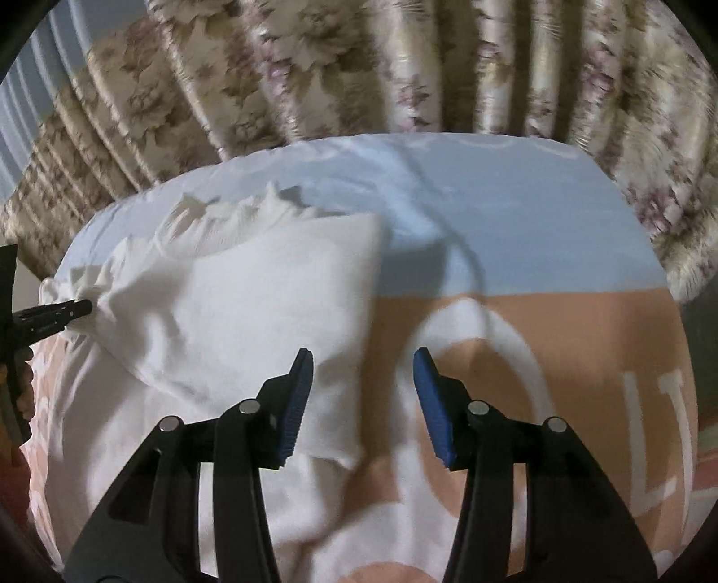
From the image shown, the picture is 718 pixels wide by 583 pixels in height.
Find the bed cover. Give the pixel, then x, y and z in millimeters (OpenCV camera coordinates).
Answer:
(560, 340), at (130, 35, 141)

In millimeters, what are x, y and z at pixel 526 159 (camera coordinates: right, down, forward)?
(188, -143, 246)

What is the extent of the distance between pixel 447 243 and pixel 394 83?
1.114 feet

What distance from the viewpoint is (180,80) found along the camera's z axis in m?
0.362

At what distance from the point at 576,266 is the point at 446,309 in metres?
0.119

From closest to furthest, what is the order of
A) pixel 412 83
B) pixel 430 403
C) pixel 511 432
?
pixel 511 432 → pixel 430 403 → pixel 412 83

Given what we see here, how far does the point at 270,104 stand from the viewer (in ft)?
1.652

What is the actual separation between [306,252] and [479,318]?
11.9 cm

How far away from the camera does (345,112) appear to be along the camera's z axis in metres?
0.471

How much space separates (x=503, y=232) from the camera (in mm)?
197

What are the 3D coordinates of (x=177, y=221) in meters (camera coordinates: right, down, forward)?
(-0.216, -0.078, 0.270)

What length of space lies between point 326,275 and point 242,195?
0.652 feet

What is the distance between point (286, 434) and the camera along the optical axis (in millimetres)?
72

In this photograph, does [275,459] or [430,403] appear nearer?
[275,459]

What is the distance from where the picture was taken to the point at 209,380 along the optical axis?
0.155m

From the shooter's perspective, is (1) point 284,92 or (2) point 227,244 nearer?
(2) point 227,244

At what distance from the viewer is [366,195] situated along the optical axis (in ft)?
0.809

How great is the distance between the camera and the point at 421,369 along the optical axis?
0.347ft
